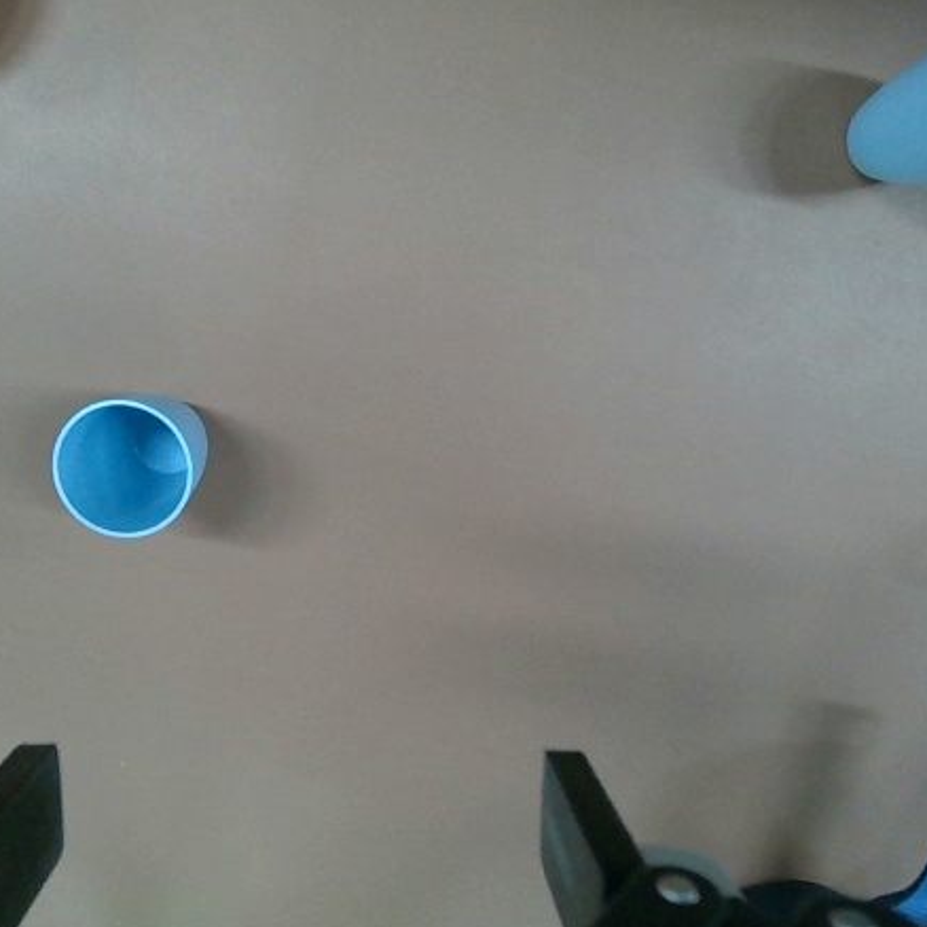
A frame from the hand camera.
Operator check: the blue cup near (130,456) left or right of TCP?

left

how much further does the gripper need to advance to be level with the blue cup near (130,456)

about 38.3 cm

Gripper vs the blue cup near (130,456) in the camera picture: move up or move down to point straight at it?

up

